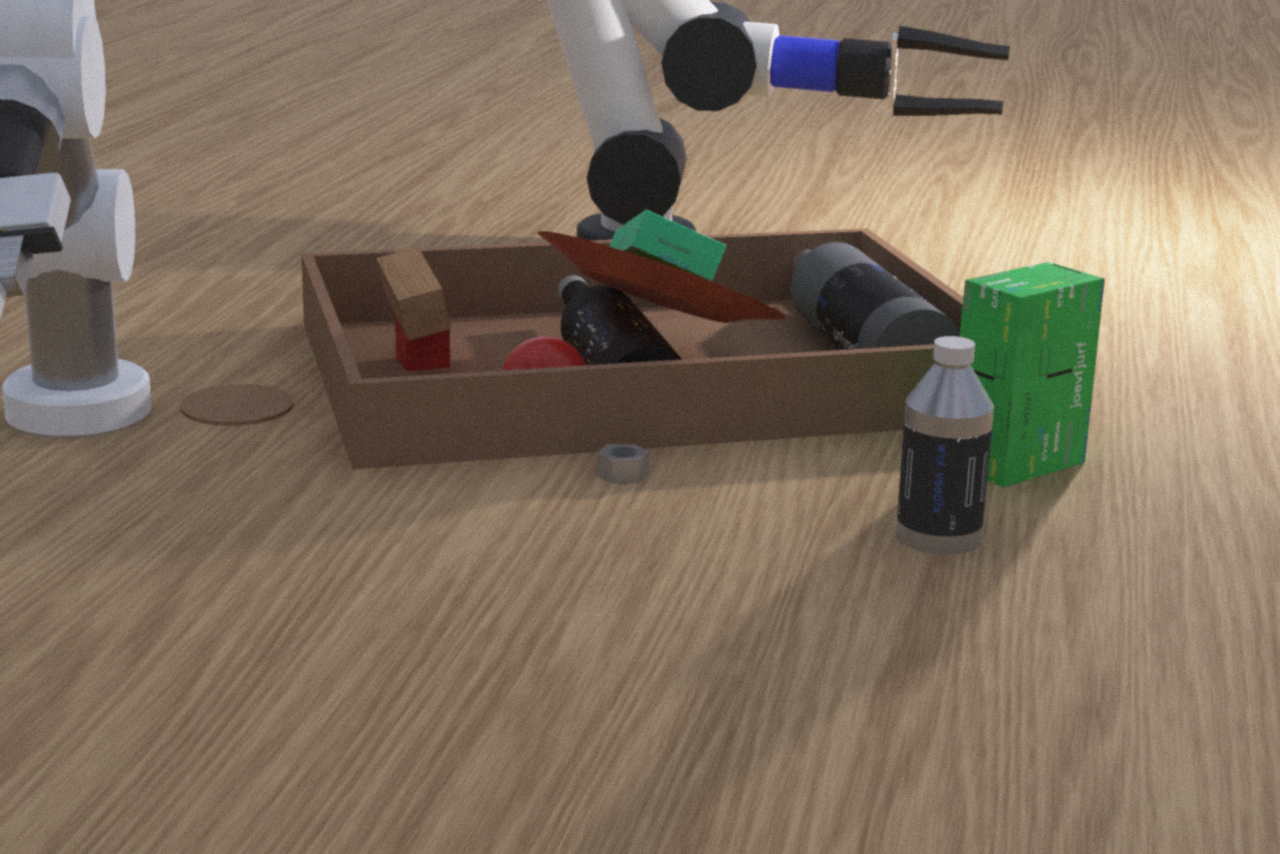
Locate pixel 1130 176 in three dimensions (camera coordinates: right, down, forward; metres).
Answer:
(0.668, -0.341, 2.735)

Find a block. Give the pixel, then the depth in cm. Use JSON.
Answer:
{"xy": [414, 293], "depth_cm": 184.1}

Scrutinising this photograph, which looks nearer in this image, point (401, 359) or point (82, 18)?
point (82, 18)

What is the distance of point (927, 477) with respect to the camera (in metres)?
1.51

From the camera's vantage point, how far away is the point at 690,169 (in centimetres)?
271.1

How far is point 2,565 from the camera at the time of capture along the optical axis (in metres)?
1.47

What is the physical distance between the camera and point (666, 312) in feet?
6.85

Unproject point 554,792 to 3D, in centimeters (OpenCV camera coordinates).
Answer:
(-5.1, 21.7, 119.2)

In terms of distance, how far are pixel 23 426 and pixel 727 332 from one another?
69.6cm

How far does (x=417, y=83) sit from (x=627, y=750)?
2154mm

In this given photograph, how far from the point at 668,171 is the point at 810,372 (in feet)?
1.77

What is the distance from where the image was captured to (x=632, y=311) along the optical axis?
183.7 cm

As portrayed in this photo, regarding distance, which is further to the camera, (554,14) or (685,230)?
(554,14)

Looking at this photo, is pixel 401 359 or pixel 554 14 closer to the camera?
pixel 401 359

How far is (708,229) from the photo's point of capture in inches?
95.20

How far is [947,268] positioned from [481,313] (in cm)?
56.2

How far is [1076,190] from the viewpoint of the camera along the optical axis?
2652 mm

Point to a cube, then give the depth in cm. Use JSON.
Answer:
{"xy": [422, 350], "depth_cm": 189.0}

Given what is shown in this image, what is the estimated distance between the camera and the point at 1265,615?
1.45 metres
